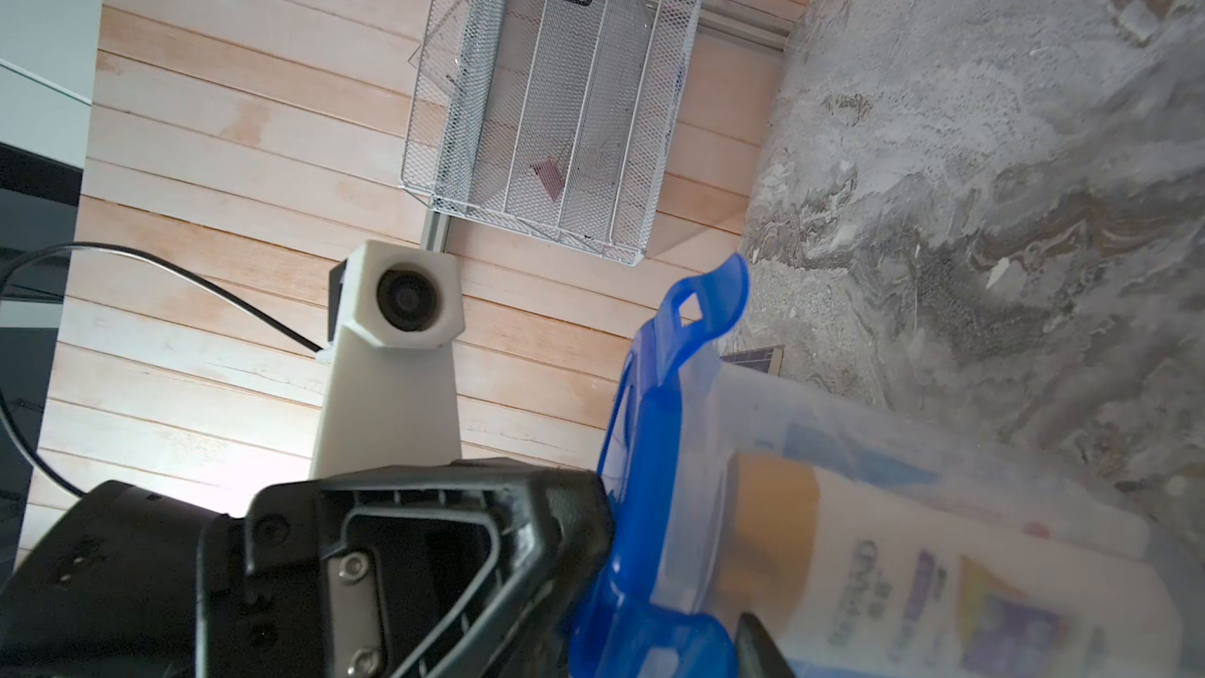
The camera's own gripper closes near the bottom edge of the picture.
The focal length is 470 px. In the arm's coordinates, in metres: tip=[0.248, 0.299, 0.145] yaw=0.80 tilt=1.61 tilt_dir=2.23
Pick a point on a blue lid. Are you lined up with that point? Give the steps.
Blue lid: pixel (644, 513)
Where the gripper would land if it went straight down: (650, 643)
Error right in the picture ≈ 0.026 m
Error up in the picture ≈ 0.002 m
Picture right, in the arm's axes = (cos(yaw), sin(yaw)) = (cos(0.80), sin(0.80)) = (0.697, 0.717)
Picture up, in the arm's axes = (-sin(yaw), cos(yaw)) = (-0.717, 0.697)
Move = error right * picture right + error up * picture up = 0.026 * (0.697, 0.717) + 0.002 * (-0.717, 0.697) = (0.017, 0.020) m
Target = tip + move = (0.248, 0.299) + (0.017, 0.020) = (0.265, 0.319) m
Length of the move = sqrt(0.017^2 + 0.020^2) = 0.026 m
Lined up (within 0.02 m)? 0.026 >= 0.02, so no
